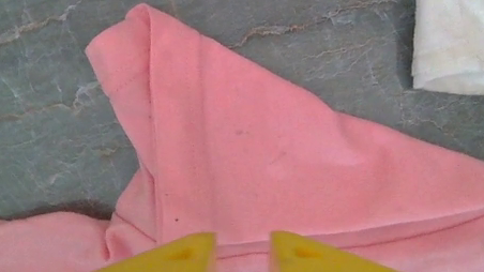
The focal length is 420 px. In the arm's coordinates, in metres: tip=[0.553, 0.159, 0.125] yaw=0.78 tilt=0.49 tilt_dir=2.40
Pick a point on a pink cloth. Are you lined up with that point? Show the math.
Pink cloth: at (245, 155)
Where the gripper would land: (249, 180)
Error right in the image ≈ -0.002 m
Error up in the image ≈ 0.011 m
Image right, in the arm's axes = (cos(yaw), sin(yaw)) = (cos(0.78), sin(0.78)) = (0.711, 0.703)
Image up, in the arm's axes = (-sin(yaw), cos(yaw)) = (-0.703, 0.711)
Move = error right × image right + error up × image up = -0.002 × (0.711, 0.703) + 0.011 × (-0.703, 0.711) = (-0.009, 0.006) m
New position = tip + move = (0.553, 0.159) + (-0.009, 0.006) = (0.544, 0.165) m
Distance to move = √((-0.009)² + 0.006²) = 0.011 m
Lined up (within 0.02 m)? 0.011 < 0.02, so yes
